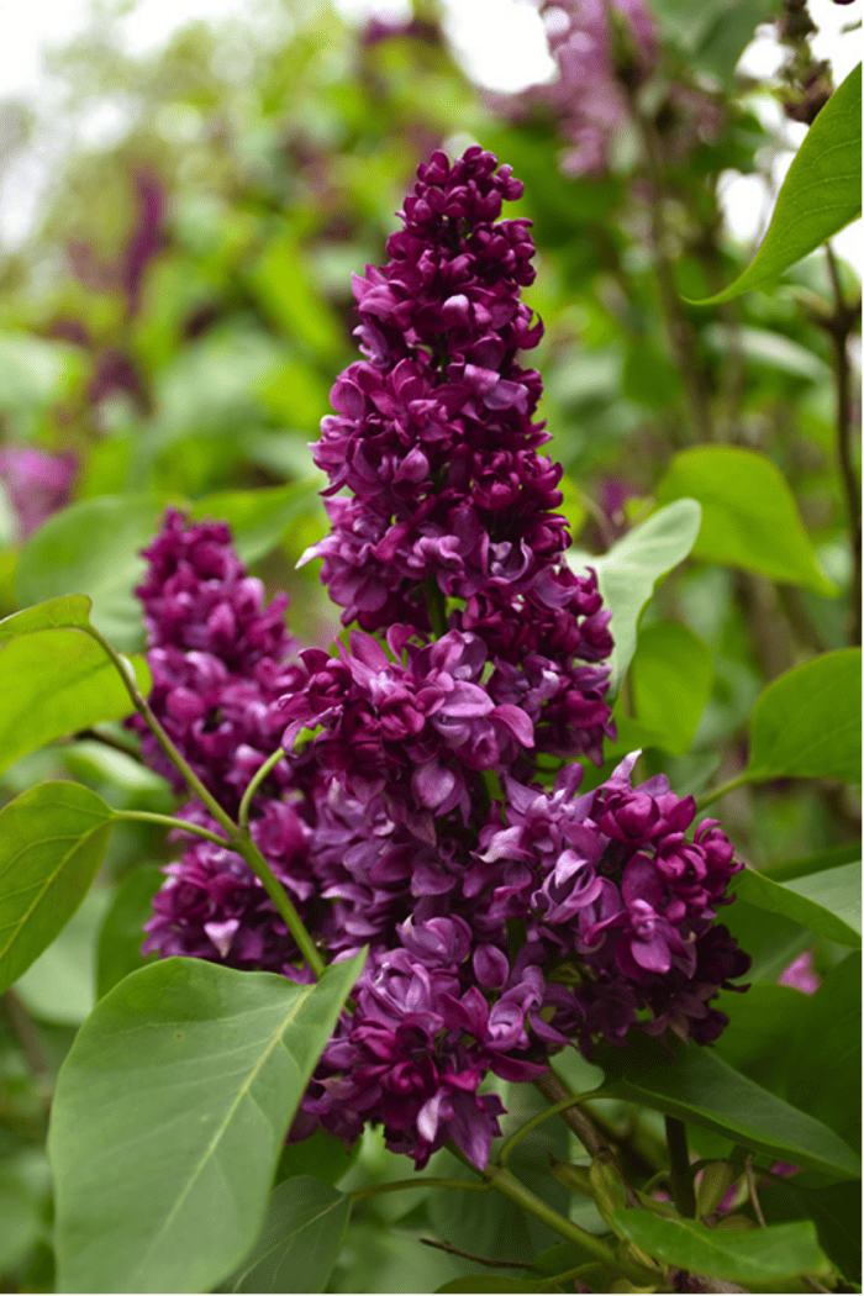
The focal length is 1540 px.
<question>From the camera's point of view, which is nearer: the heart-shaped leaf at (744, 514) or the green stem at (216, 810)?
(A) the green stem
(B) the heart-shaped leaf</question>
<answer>A</answer>
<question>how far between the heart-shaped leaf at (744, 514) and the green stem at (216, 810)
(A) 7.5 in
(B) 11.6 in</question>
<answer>A</answer>
